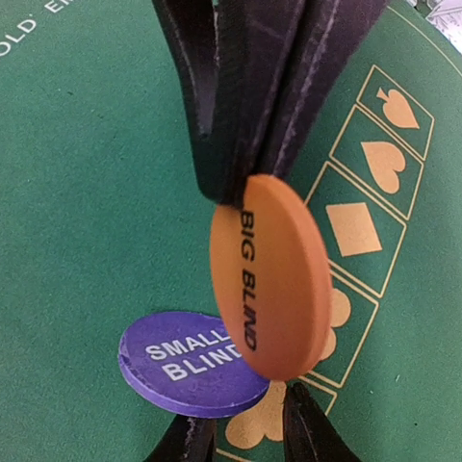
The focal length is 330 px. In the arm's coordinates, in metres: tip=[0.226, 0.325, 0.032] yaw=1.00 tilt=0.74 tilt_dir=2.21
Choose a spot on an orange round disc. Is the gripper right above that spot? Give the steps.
Orange round disc: pixel (269, 264)
Spot straight below the gripper: (249, 396)
Gap right in the picture ≈ -0.007 m, after correcting for the viewing angle (in raw pixels, the point is right of the landing spot)
Gap up in the picture ≈ 0.037 m
Picture right, in the arm's axes = (cos(yaw), sin(yaw)) = (cos(1.00), sin(1.00)) = (0.540, 0.841)
Picture up, in the arm's axes = (-sin(yaw), cos(yaw)) = (-0.841, 0.540)
Move = gap right × picture right + gap up × picture up = -0.007 × (0.540, 0.841) + 0.037 × (-0.841, 0.540) = (-0.035, 0.014) m
Goal = tip + move = (0.226, 0.325) + (-0.035, 0.014) = (0.191, 0.339) m
Length of the move = √((-0.035)² + 0.014²) = 0.038 m
Lined up (within 0.02 m)? 0.038 ≥ 0.02, so no
